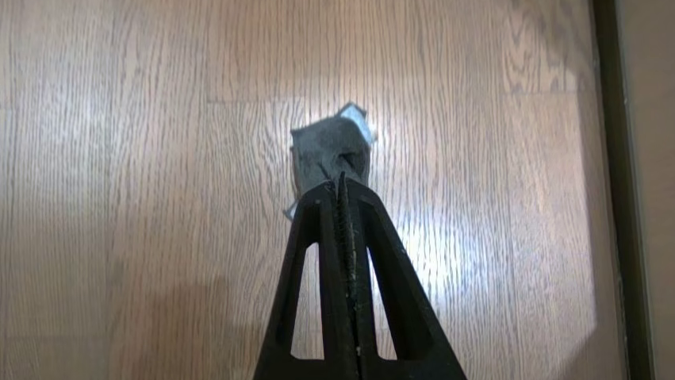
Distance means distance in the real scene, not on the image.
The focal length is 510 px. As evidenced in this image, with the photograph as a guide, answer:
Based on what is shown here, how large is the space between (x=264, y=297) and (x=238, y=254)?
63 mm

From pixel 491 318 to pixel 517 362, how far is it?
0.192 feet

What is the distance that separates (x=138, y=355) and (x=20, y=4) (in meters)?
0.50

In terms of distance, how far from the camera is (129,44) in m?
0.67

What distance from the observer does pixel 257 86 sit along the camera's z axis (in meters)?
0.67

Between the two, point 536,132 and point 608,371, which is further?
point 536,132

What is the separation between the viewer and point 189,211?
63.3 centimetres

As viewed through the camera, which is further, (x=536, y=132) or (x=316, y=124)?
(x=536, y=132)

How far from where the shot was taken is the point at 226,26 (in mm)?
679

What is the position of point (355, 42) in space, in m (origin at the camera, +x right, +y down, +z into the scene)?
(0.021, -0.195, 0.687)

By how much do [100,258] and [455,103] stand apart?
0.49 meters

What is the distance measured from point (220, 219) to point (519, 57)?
443 mm

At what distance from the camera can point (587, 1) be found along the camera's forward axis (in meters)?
0.71

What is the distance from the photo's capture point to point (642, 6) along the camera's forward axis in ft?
1.95

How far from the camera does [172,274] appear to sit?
61.8cm

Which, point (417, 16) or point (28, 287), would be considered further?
point (417, 16)

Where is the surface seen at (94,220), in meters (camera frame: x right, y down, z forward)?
(-0.309, 0.037, 0.624)

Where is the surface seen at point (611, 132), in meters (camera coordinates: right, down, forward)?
(0.335, -0.072, 0.663)

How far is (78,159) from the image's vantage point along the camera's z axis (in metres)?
0.64

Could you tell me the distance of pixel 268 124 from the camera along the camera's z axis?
659 mm

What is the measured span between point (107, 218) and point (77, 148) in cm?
10.1
